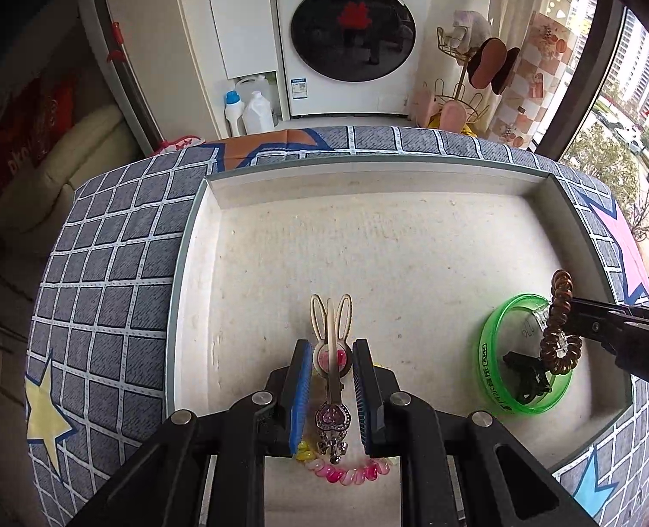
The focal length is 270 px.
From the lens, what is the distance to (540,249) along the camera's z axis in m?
0.165

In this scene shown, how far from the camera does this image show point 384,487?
0.328ft

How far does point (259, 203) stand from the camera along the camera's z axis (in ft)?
0.623

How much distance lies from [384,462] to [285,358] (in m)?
0.078

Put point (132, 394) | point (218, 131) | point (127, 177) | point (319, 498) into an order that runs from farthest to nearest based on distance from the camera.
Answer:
point (218, 131) → point (127, 177) → point (132, 394) → point (319, 498)

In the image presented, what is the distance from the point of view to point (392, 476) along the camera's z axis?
10.3 centimetres

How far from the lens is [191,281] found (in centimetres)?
14.2

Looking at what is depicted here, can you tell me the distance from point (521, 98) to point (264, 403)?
101.5 centimetres

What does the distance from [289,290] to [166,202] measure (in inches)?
5.95

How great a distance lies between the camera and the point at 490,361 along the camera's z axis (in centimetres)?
11.7

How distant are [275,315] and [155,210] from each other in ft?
0.518

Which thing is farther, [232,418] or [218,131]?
[218,131]

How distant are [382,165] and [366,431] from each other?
16.0 cm

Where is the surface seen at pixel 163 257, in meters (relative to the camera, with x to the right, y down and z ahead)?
(-0.124, -0.006, 0.179)

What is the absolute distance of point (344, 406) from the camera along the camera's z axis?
0.117 metres

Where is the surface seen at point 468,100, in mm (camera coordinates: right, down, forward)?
(715, -840, 1017)

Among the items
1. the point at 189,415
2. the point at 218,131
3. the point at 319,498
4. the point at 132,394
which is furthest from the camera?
the point at 218,131

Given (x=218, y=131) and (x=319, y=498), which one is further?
(x=218, y=131)

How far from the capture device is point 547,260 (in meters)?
0.160

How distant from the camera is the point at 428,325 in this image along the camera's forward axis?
14.2cm

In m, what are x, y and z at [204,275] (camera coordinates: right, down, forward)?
(-0.077, 0.007, 0.157)

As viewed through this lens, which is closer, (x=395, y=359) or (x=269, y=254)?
(x=395, y=359)
